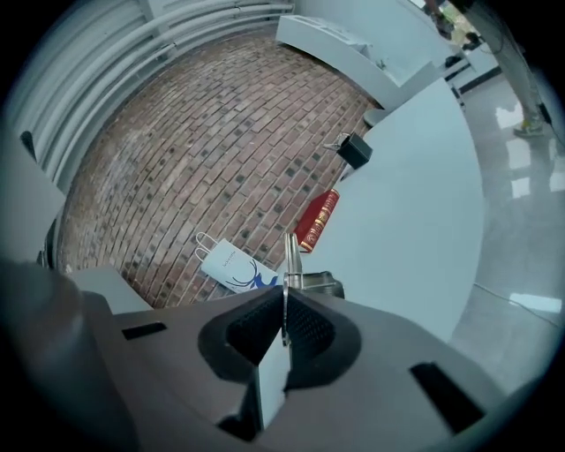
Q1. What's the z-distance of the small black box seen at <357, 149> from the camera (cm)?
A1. 44.2 centimeters.

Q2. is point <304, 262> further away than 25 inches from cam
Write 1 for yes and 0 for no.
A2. 0

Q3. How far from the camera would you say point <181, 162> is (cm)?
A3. Roughly 53.9 centimeters from the viewpoint.

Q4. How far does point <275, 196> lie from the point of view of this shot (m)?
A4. About 0.628 meters from the camera.

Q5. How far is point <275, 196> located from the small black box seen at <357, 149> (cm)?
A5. Looks like 40.5 centimeters.

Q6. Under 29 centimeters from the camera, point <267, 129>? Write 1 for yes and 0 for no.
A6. 0

